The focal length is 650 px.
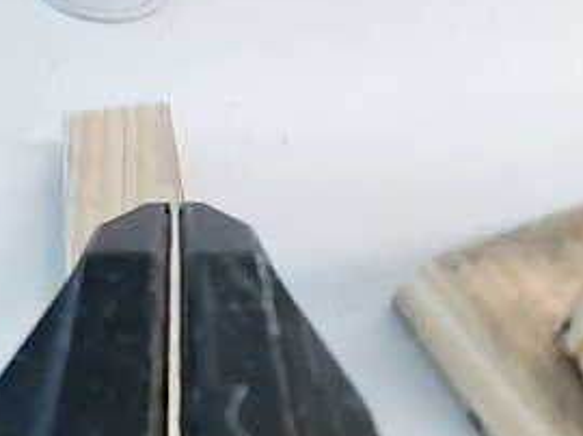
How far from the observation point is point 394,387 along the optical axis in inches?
7.87

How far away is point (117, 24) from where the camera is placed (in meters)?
0.255

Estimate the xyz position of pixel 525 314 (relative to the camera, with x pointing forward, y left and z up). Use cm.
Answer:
(20.7, -6.4, -2.6)

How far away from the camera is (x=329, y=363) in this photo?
0.070 m

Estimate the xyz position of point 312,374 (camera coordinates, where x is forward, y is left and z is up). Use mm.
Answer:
(68, -2, -15)

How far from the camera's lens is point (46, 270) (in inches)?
7.31

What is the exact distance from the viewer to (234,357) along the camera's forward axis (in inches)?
2.61

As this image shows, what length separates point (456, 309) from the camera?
20.1 cm

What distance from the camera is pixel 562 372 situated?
19.9 centimetres

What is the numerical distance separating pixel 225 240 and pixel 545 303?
0.508 ft

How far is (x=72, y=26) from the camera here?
0.246 m

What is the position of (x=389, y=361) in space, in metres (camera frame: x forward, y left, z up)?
(0.204, -0.027, -0.041)

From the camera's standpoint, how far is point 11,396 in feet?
0.197

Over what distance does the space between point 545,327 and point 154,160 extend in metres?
0.119
